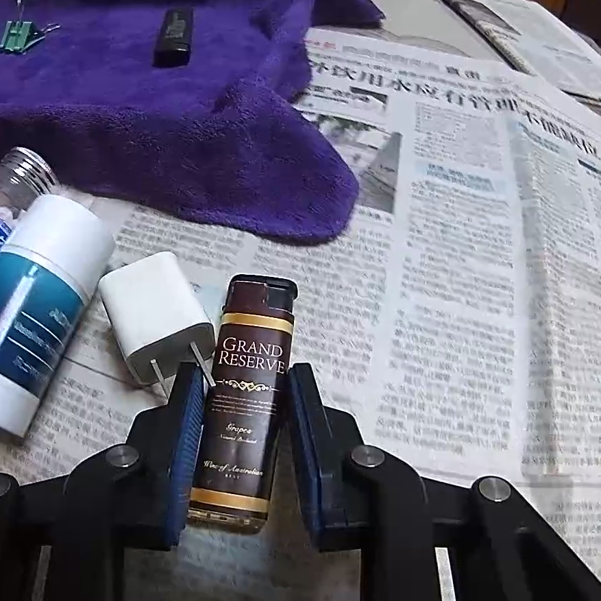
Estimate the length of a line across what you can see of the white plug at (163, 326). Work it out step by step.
Real span ≈ 2.6 cm
Endpoints: (118, 345), (204, 311)
Span in pixels = √((204 − 118)² + (345 − 311)²) = 92 px
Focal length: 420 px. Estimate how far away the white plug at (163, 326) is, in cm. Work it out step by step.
Distance = focal length × real span ÷ span in pixels = 420 × 2.6 ÷ 92 = 11.9 cm
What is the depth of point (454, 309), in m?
0.142
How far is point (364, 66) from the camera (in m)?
0.240
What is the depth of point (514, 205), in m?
0.169
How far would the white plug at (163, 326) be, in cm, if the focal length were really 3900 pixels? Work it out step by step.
Distance = focal length × real span ÷ span in pixels = 3900 × 2.6 ÷ 92 = 110.2 cm
